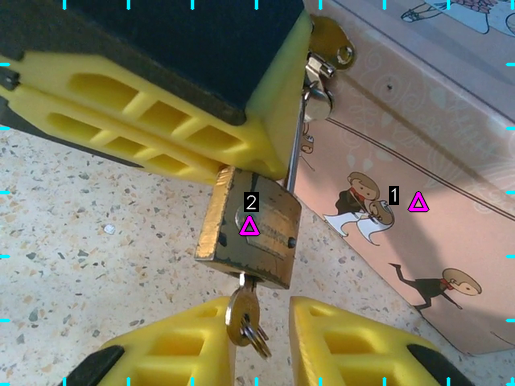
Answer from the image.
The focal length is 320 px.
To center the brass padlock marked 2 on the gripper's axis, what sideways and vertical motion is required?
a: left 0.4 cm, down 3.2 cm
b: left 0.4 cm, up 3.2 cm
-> b
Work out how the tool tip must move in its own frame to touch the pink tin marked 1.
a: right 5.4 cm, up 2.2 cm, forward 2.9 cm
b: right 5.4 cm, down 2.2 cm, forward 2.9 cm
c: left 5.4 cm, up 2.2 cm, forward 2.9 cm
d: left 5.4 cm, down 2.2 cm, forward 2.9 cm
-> a
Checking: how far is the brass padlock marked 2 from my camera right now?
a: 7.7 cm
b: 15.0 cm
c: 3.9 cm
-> a
